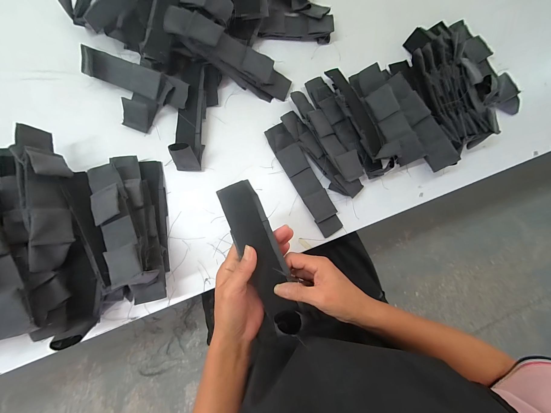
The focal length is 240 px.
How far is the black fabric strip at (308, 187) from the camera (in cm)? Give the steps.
Endpoints: (272, 126), (336, 232)
Actual size ≈ 22.9 cm
Apparent size = sqrt((336 - 272)^2 + (232 - 126)^2) = 124 px
Distance from the camera = focal length * actual size / apparent size = 240 * 22.9 / 124 = 44.3 cm
